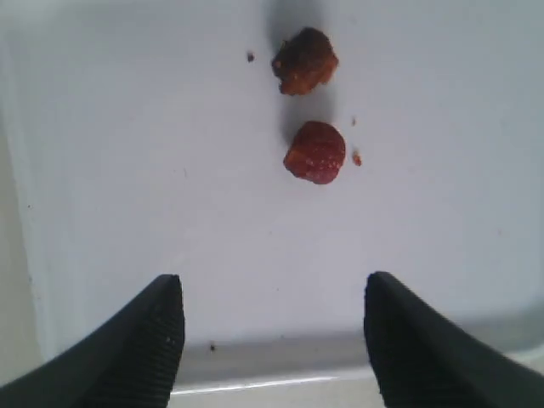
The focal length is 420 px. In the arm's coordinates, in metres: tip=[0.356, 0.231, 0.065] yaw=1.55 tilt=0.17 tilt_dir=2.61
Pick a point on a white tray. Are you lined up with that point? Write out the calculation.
White tray: pixel (127, 169)
Spot straight below the gripper: (257, 221)
Offset right in the image: about -0.059 m
Offset up in the image: about 0.025 m
Image right, in the arm's axes = (cos(yaw), sin(yaw)) = (cos(1.55), sin(1.55)) = (0.021, 1.000)
Image up, in the arm's axes = (-sin(yaw), cos(yaw)) = (-1.000, 0.021)
Move = offset right * image right + offset up * image up = -0.059 * (0.021, 1.000) + 0.025 * (-1.000, 0.021) = (-0.026, -0.058) m
Goal = tip + move = (0.356, 0.231) + (-0.026, -0.058) = (0.330, 0.173) m
Distance to move = sqrt((-0.026)^2 + (-0.058)^2) = 0.064 m
Lined up (within 0.02 m)? 0.064 >= 0.02, so no
